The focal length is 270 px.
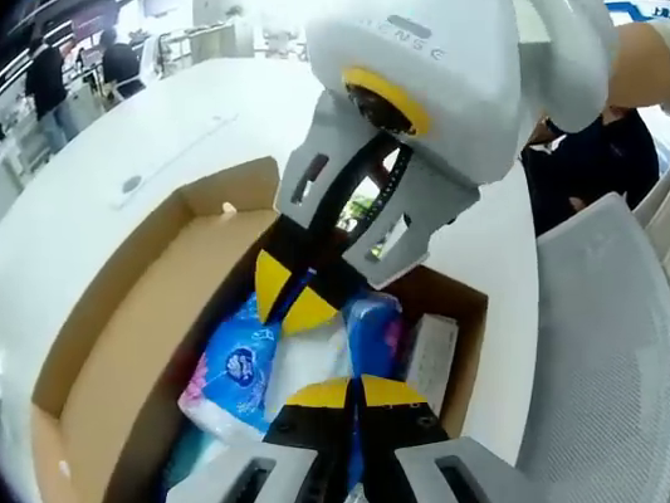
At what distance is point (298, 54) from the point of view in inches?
117.53

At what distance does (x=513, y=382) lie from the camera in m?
0.19

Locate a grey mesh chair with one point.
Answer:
[611,375]

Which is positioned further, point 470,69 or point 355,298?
point 355,298

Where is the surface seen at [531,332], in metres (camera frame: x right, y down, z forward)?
(0.217, 0.090, 0.226)

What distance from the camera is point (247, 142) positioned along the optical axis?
389 mm

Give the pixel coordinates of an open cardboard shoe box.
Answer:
(108, 375)

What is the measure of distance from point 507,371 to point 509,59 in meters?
0.27

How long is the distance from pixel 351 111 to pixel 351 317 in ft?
0.33

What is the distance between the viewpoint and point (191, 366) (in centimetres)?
13.1

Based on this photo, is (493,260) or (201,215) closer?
(201,215)

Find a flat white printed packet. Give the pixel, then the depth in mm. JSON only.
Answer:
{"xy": [433, 350], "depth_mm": 153}

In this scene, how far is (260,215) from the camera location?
191 mm

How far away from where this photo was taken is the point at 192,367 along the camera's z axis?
0.435ft

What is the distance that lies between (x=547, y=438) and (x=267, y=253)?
0.30 metres

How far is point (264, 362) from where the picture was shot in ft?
0.41

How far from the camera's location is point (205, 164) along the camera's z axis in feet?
1.16

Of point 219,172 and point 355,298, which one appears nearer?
point 355,298

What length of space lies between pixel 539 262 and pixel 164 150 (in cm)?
64.2

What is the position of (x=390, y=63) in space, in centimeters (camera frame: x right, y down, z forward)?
(1.1, -4.0, 4.5)

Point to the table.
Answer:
(133, 136)
